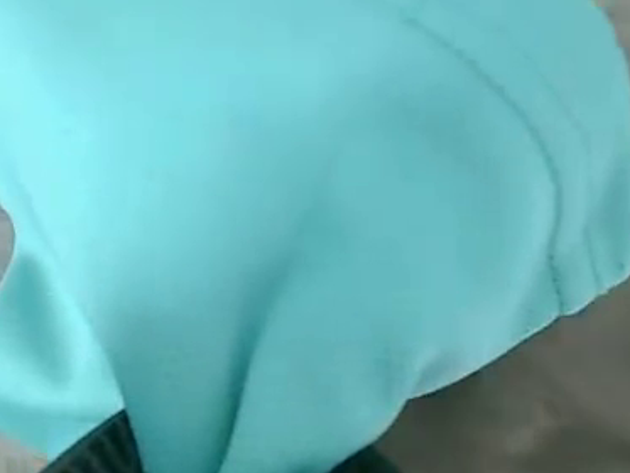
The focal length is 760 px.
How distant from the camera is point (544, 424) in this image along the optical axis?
0.744 ft

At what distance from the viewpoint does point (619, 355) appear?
0.733ft

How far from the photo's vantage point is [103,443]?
0.361 ft

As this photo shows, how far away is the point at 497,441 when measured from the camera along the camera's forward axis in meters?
0.226

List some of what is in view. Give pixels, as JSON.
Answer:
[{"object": "turquoise shirt", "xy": [281, 173]}]

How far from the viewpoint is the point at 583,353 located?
0.732 feet
